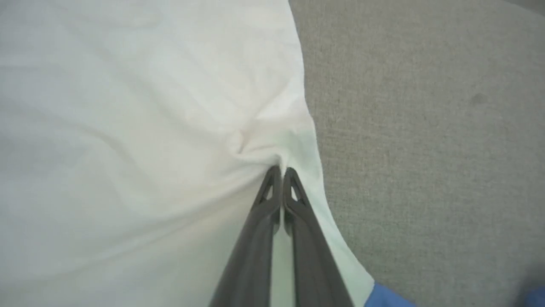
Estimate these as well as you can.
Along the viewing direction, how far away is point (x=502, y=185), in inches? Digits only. 5
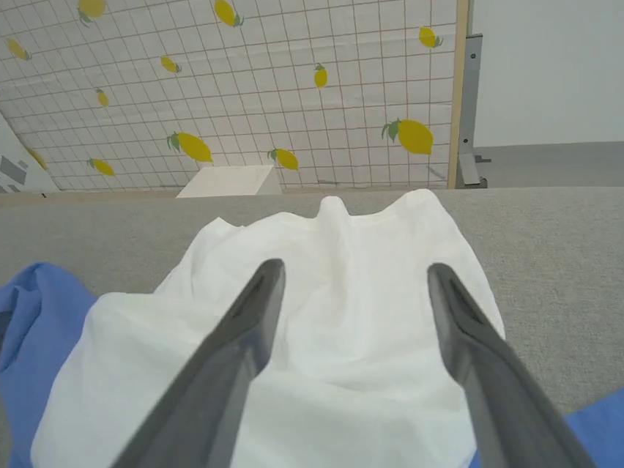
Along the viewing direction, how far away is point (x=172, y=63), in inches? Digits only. 35
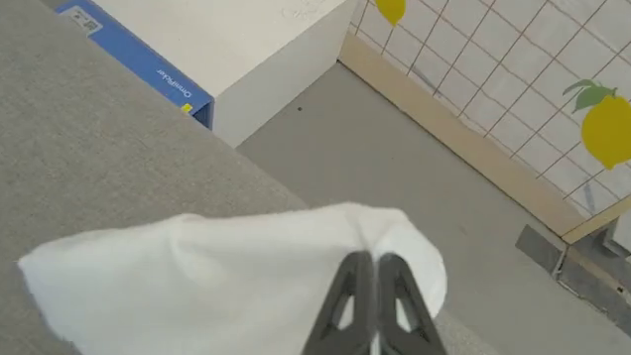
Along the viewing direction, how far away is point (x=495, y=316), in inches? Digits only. 26
